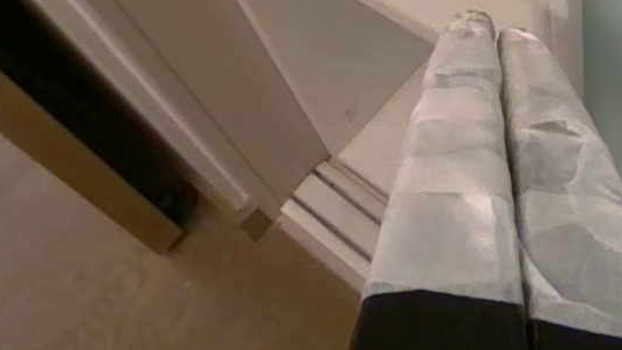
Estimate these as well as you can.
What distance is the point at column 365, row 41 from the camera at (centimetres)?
86.0 centimetres.

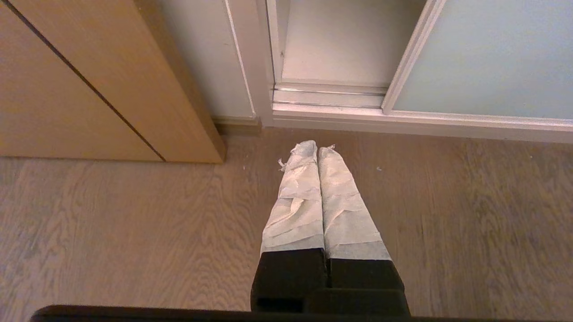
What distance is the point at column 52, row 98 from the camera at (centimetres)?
51.1 centimetres.

